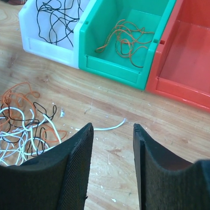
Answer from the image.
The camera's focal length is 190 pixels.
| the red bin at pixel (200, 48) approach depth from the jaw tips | 0.215 m |
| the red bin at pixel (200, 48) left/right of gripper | right |
